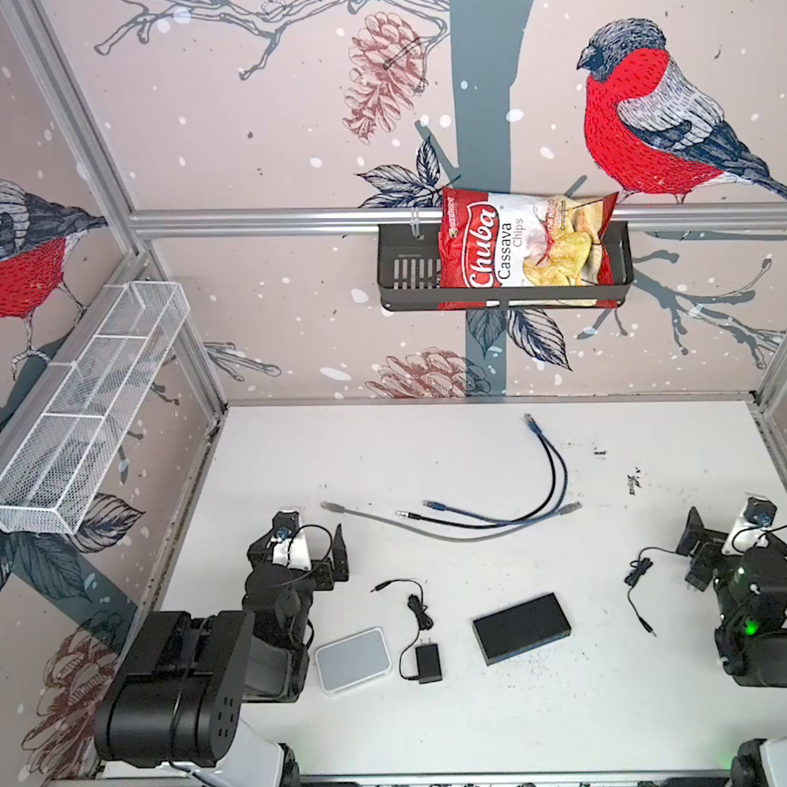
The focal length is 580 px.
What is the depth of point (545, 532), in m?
1.024
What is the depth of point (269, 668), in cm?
63.6
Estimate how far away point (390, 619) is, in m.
0.922
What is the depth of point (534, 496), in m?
1.079
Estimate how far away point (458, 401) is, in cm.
129.5
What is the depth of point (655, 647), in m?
0.900
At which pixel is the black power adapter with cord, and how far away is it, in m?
(427, 654), 0.866 m
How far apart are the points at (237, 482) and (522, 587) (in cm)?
57.7
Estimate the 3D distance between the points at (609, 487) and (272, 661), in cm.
70.3
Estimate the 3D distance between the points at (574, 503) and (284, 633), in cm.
57.1
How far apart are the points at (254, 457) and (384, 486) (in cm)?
27.4
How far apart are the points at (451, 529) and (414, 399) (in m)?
0.377
